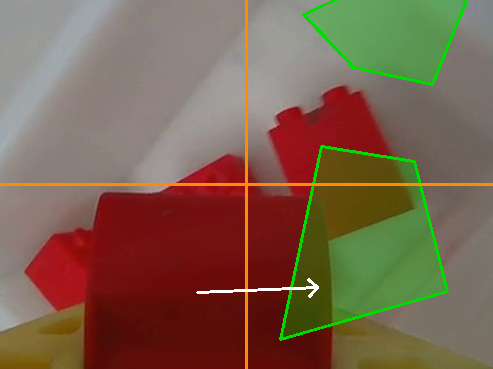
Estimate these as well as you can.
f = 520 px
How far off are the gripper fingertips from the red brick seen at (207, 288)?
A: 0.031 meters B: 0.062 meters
A
